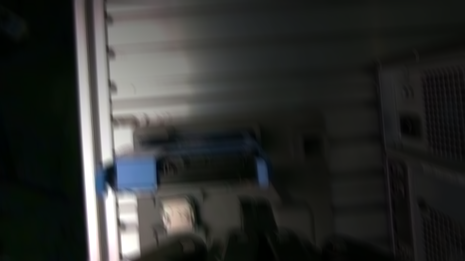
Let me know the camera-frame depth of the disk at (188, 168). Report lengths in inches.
Roughly 8.5 inches

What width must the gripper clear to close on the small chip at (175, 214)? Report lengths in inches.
Roughly 1.3 inches

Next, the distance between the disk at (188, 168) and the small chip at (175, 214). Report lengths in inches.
Roughly 6.2 inches

